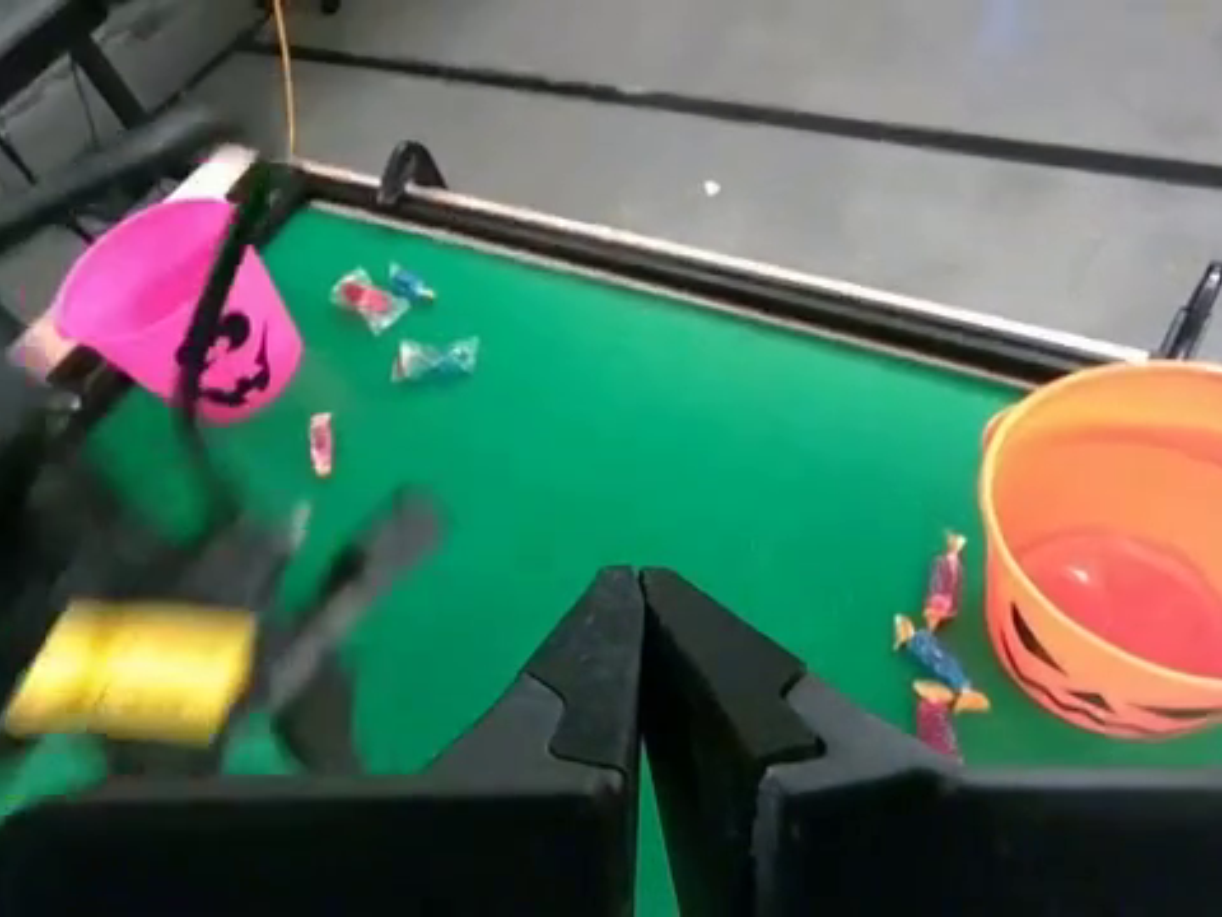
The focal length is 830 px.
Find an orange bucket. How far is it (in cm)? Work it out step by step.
Location: (1174, 480)
Endpoints: (1174, 362), (1174, 734)
Size in the image = 734 - 362 = 372 px
Actual size: about 15.9 cm
Depth = focal length * actual size / size in the image = 830 * 15.9 / 372 = 35.5 cm
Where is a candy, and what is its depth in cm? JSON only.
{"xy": [920, 645], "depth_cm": 42.0}
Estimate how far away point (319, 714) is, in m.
0.248
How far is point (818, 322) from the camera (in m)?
0.560
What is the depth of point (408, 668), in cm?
49.2
